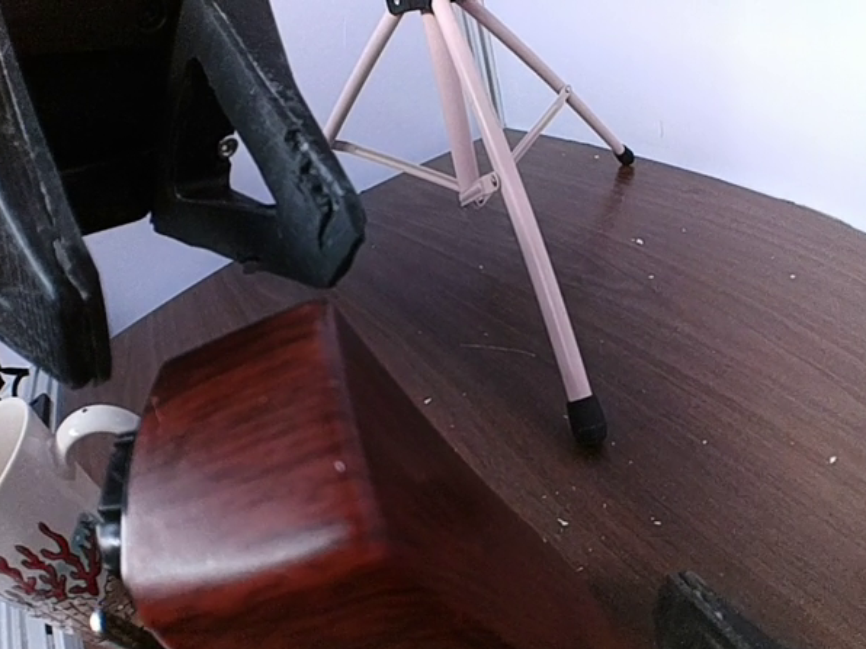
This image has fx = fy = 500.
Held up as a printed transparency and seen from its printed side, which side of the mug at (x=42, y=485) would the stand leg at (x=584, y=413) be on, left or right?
Right.

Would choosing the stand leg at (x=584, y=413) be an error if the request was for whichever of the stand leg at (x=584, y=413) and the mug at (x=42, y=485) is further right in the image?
No.

